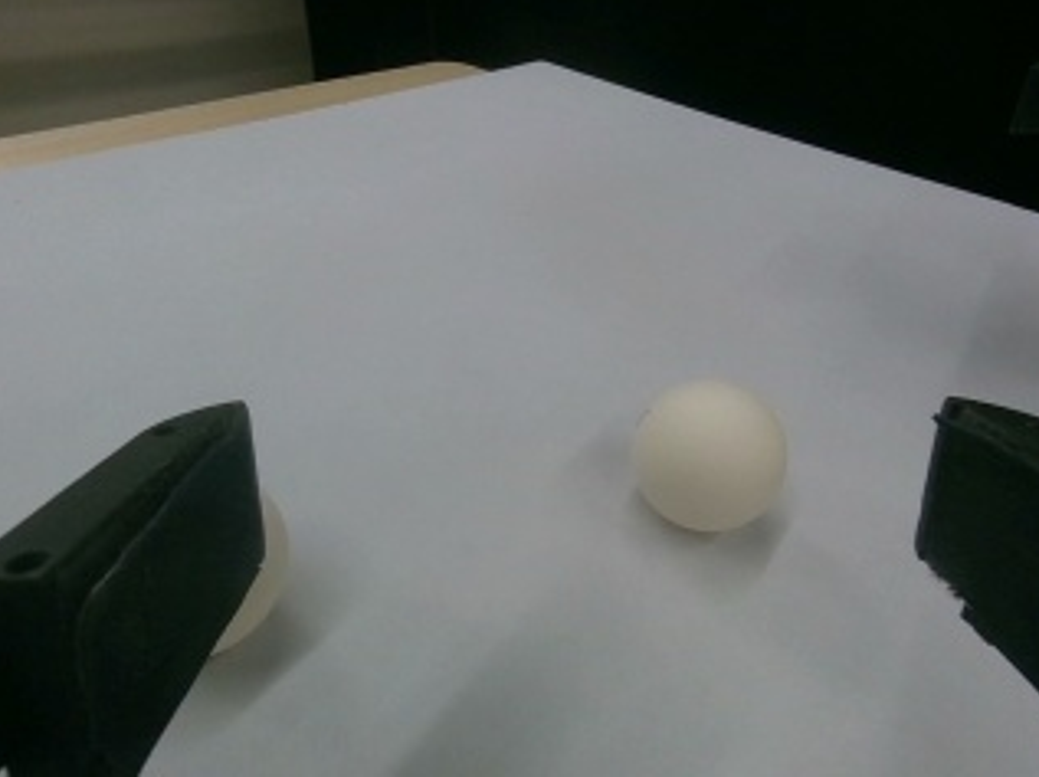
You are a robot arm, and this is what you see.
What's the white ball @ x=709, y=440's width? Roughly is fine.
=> approx. 38 mm
